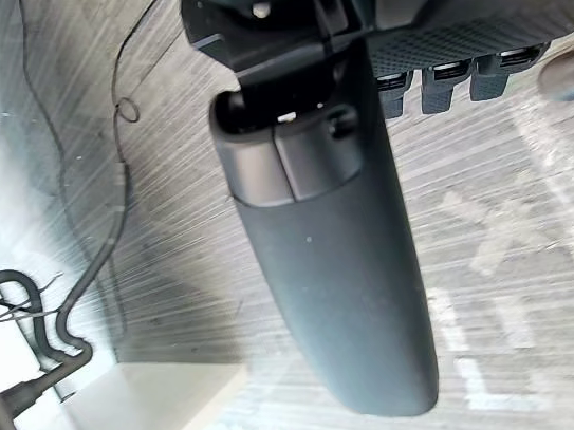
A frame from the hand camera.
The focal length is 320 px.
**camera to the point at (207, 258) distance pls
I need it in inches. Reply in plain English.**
35.9in or so.

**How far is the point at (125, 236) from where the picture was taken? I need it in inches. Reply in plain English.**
Maybe 40.4in.

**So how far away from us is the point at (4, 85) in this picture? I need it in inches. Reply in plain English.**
41.6in.

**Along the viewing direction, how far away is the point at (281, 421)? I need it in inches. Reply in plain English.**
Estimated at 37.9in.

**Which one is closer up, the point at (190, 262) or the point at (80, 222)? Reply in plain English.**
The point at (190, 262), I think.

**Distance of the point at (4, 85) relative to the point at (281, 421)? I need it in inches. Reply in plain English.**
Best guess: 54.7in.

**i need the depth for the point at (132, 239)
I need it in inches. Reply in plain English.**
I'd estimate 40.1in.

